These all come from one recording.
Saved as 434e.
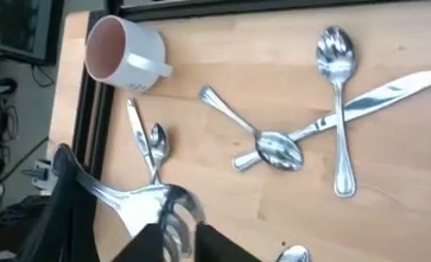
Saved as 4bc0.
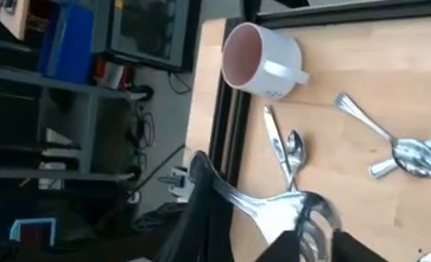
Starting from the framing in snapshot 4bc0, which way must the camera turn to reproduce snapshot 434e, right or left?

right

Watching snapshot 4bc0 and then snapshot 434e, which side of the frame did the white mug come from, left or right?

right

